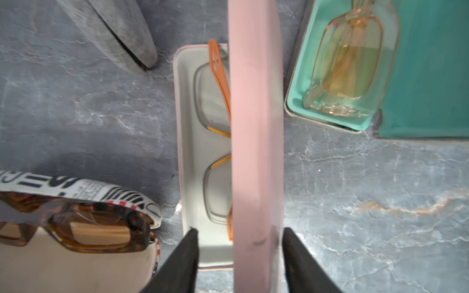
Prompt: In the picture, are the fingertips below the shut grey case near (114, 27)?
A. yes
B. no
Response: A

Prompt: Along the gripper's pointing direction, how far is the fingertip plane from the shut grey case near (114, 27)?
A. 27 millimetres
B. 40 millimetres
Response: B

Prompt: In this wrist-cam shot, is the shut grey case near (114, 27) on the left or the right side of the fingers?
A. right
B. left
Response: B

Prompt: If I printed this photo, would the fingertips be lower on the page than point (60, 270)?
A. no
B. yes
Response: A

